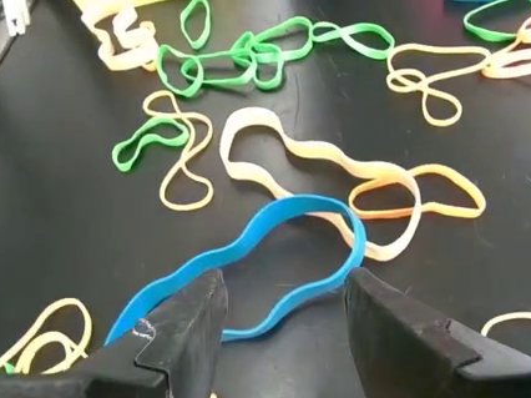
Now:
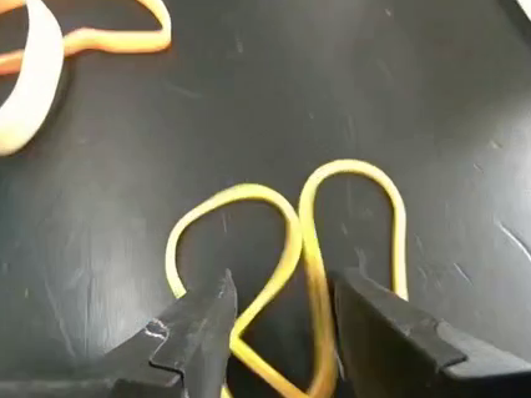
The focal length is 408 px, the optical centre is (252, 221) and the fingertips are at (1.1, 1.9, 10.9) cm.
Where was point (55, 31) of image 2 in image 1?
[419, 201]
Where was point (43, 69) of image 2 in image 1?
[414, 220]
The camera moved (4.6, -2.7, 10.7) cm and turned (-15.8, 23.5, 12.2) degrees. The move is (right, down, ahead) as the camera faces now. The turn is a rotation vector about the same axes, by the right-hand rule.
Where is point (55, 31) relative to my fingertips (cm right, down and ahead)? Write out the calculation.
In image 1: (419, 201)
Lens distortion: small
Corrected for the turn = (419, 201) rotated by (15.8, -23.5, -12.2) degrees = (228, 71)
Disparity in x = 228 - 55 = 173 px
Pixels from centre = 228 - 252 = -24 px
Depth = (focal length * move right - pixels from centre * move ahead) / disparity = (408 * 4.6 - (-24) * 10.7) / 173 = (1876.8 - (-256.8)) / 173 = 2133.6 / 173 = 12.3 cm
Right of the camera = (x - centre x) * depth / focal length = (55 - 252) * 12.3 / 408 = -5.9 cm
Down from the camera = (y - centre y) * depth / focal length = (31 - 221) * 12.3 / 408 = -5.7 cm
From the fingertips = (right, down, depth) - fingertips = (-5.9, -5.7, 12.3) - (1.1, 1.9, 10.9) = (-7.0, -7.6, 1.4) cm
Is that point where the fingertips would close? no
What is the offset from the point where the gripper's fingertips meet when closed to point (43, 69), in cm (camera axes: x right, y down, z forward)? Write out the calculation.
In image 1: (414, 220)
Lens distortion: small
Corrected for the turn = (414, 220) rotated by (15.8, -23.5, -12.2) degrees = (226, 92)
Disparity in x = 226 - 43 = 183 px
Pixels from centre = 226 - 252 = -26 px
Depth = (focal length * move right - pixels from centre * move ahead) / disparity = (408 * 4.6 - (-26) * 10.7) / 183 = (1876.8 - (-278.2)) / 183 = 2155 / 183 = 11.8 cm
Right of the camera = (x - centre x) * depth / focal length = (43 - 252) * 11.8 / 408 = -6.0 cm
Down from the camera = (y - centre y) * depth / focal length = (69 - 221) * 11.8 / 408 = -4.4 cm
From the fingertips = (right, down, depth) - fingertips = (-6.0, -4.4, 11.8) - (1.1, 1.9, 10.9) = (-7.1, -6.3, 0.9) cm
Is that point where the fingertips would close? no
